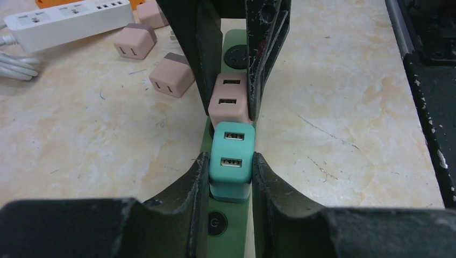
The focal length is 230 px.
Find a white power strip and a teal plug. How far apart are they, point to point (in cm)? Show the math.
White power strip: pixel (64, 19), depth ≈ 31.1 cm
Teal plug: pixel (231, 158), depth ≈ 13.7 cm
Gap across the image ≈ 28.1 cm
Depth gap = 31.1 − 13.7 = 17.4 cm
Distance = √(gap across the image² + depth gap²) = √(28.1² + 17.4²) = 33.1 cm
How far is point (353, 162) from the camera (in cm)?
21.4
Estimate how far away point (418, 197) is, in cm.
19.3
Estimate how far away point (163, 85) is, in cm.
27.0
